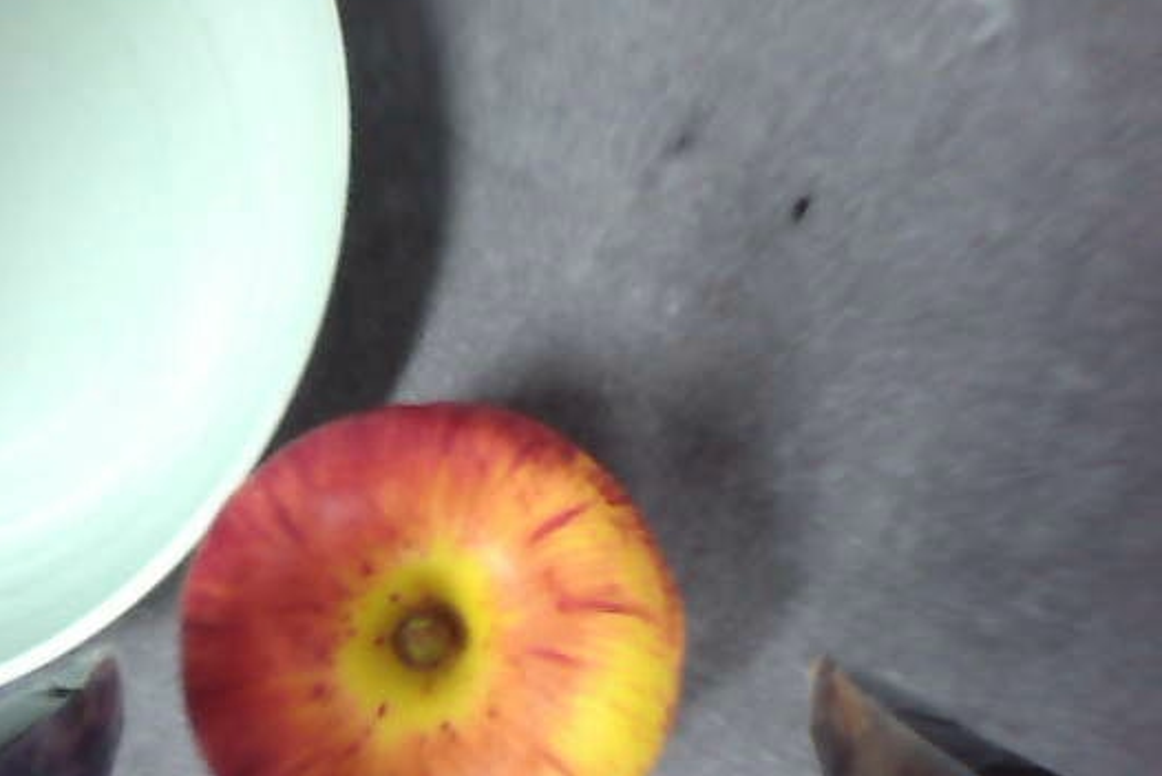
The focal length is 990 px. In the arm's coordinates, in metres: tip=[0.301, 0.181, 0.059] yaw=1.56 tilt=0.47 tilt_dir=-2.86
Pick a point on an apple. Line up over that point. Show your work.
Apple: pixel (438, 622)
Where the gripper would land: (472, 684)
Offset right in the image ≈ -0.004 m
Offset up in the image ≈ 0.008 m
Image right, in the arm's axes = (cos(yaw), sin(yaw)) = (cos(1.56), sin(1.56)) = (0.011, 1.000)
Image up, in the arm's axes = (-sin(yaw), cos(yaw)) = (-1.000, 0.011)
Move = offset right × image right + offset up × image up = -0.004 × (0.011, 1.000) + 0.008 × (-1.000, 0.011) = (-0.008, -0.004) m
Target = tip + move = (0.301, 0.181) + (-0.008, -0.004) = (0.293, 0.177) m
Distance to move = √((-0.008)² + (-0.004)²) = 0.009 m
Lined up before the move (within 0.02 m)? 0.009 < 0.02, so yes
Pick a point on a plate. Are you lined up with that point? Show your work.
Plate: pixel (49, 191)
Where the gripper would land: (472, 684)
Offset right in the image ≈ -0.095 m
Offset up in the image ≈ 0.091 m
Image right, in the arm's axes = (cos(yaw), sin(yaw)) = (cos(1.56), sin(1.56)) = (0.011, 1.000)
Image up, in the arm's axes = (-sin(yaw), cos(yaw)) = (-1.000, 0.011)
Move = offset right × image right + offset up × image up = -0.095 × (0.011, 1.000) + 0.091 × (-1.000, 0.011) = (-0.092, -0.094) m
Target = tip + move = (0.301, 0.181) + (-0.092, -0.094) = (0.209, 0.087) m
Distance to move = √((-0.092)² + (-0.094)²) = 0.132 m
Lined up (within 0.02 m)? 0.132 ≥ 0.02, so no
